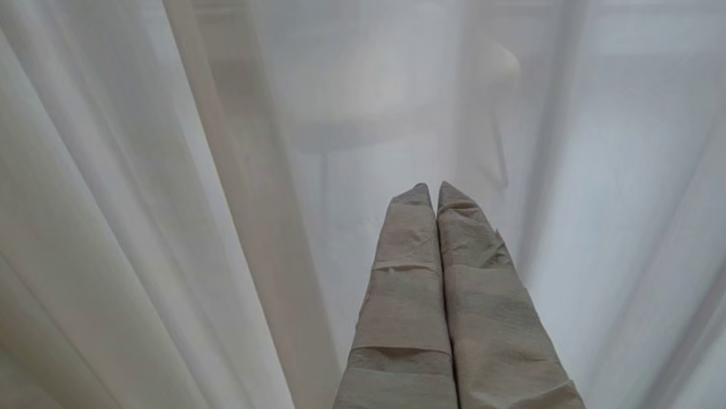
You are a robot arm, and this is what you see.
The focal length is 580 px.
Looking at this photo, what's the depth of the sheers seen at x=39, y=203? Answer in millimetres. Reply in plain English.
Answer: From where the picture was taken, the sheers seen at x=39, y=203 is about 471 millimetres away.
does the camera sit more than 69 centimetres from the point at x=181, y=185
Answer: Nope.
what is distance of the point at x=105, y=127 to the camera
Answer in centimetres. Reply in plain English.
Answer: The point at x=105, y=127 appears at a camera distance of 45.3 centimetres.
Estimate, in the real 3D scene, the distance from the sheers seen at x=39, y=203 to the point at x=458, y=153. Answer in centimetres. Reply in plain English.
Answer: A string stretched from the sheers seen at x=39, y=203 to the point at x=458, y=153 would measure 34.2 centimetres.
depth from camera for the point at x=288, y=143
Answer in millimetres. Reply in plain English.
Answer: Relative to the camera, the point at x=288, y=143 sits at a depth of 472 millimetres.
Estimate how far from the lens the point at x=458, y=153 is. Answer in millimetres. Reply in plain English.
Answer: The camera sees the point at x=458, y=153 at a depth of 474 millimetres.
